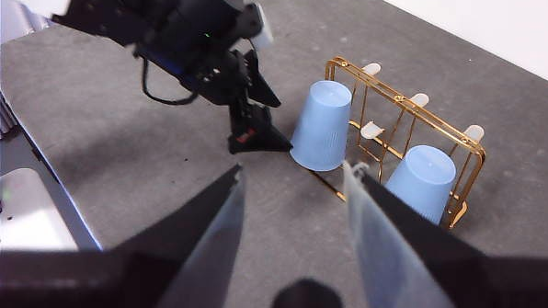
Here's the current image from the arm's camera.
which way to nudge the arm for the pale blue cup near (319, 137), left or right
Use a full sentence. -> Horizontally, the pale blue cup near (319, 137) is offset from the gripper to the right.
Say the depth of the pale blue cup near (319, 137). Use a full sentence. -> The estimated depth of the pale blue cup near (319, 137) from the camera is 541 mm.
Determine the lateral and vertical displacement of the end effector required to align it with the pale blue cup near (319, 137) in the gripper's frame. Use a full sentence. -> In the gripper frame, pointing the fingers straight at the pale blue cup near (319, 137) calls for a shift of 23 mm to the right and 177 mm down.
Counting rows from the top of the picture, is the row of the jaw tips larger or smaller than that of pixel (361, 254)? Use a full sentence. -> The row number is smaller for the jaw tips.
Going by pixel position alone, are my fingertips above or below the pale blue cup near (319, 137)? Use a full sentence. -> In the photo, the fingertips are below the pale blue cup near (319, 137).
